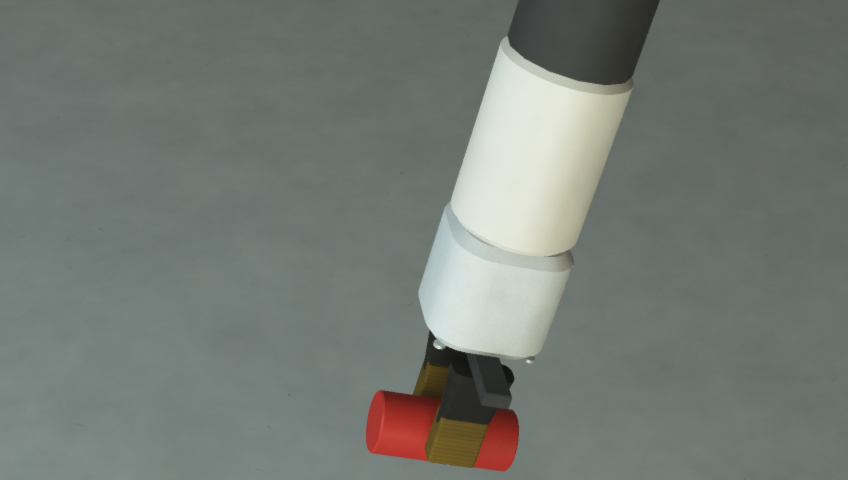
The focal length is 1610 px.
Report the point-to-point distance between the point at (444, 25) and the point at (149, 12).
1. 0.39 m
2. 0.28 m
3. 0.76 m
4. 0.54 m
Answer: 2
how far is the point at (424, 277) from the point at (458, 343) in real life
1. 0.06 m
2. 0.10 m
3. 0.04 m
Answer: 3
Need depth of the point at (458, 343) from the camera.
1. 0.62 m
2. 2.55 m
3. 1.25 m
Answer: 1
